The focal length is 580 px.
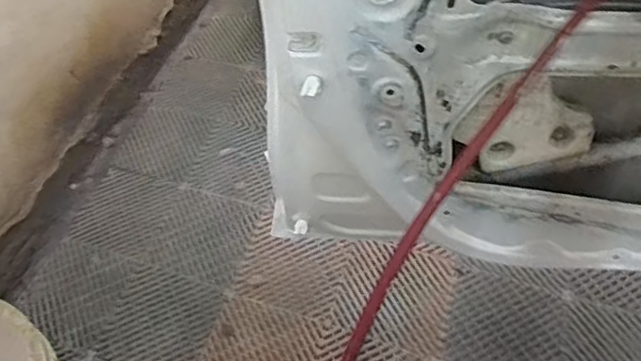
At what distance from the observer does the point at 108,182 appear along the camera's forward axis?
4.155ft

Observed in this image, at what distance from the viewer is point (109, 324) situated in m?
1.085

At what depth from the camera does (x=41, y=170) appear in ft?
4.273

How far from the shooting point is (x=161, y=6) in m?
1.673

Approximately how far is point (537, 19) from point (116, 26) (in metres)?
1.216

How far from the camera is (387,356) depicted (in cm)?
106.6

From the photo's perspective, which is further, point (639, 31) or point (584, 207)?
point (584, 207)

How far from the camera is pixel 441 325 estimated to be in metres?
1.099

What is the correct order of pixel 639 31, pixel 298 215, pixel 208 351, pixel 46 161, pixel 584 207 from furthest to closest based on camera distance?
pixel 46 161
pixel 208 351
pixel 298 215
pixel 584 207
pixel 639 31

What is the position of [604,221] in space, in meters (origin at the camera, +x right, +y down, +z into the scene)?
(0.332, 0.046, 0.720)

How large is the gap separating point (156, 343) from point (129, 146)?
47.3 centimetres

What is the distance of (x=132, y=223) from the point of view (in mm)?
1205

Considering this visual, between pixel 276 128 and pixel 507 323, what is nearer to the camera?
pixel 276 128

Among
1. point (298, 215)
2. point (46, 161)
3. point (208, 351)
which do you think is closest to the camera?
point (298, 215)

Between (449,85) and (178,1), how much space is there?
141.6 centimetres

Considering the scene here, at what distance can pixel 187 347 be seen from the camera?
108.0 cm

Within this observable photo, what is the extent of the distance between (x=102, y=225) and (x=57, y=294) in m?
0.163

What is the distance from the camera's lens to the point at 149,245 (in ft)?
3.861

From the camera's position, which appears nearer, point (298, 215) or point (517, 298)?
point (298, 215)

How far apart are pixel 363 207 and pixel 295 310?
0.368m

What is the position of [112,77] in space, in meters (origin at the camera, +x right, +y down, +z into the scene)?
(-0.566, -0.279, 1.504)

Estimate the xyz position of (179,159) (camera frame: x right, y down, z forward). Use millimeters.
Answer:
(-329, -49, 1310)

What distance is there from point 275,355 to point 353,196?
413 millimetres
